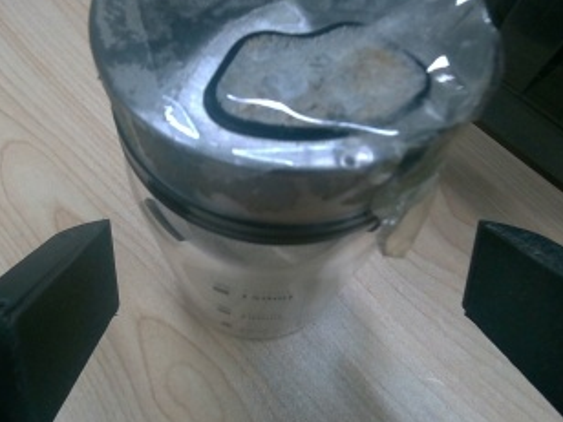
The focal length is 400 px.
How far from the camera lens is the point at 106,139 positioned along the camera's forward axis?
0.537 ft

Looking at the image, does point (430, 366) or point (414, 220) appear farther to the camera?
point (414, 220)

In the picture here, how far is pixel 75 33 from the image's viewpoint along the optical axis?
18.9 centimetres

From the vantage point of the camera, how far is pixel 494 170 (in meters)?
0.172

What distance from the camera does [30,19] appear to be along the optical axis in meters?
0.191

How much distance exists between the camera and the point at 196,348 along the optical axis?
132mm

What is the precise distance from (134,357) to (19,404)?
2.95 inches

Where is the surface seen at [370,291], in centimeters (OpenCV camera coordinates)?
(3.1, 2.9, 14.5)

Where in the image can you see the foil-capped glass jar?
[284, 163]

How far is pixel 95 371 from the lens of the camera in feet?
0.414

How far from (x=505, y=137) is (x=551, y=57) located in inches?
1.74

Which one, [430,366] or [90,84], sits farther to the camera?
[90,84]

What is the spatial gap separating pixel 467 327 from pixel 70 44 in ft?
0.693

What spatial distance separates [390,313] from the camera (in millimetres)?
142

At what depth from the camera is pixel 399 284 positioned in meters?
0.147

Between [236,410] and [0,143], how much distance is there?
143 mm

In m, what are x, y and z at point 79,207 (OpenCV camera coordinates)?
(-0.079, -0.001, 0.150)

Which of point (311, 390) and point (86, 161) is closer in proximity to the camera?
point (311, 390)
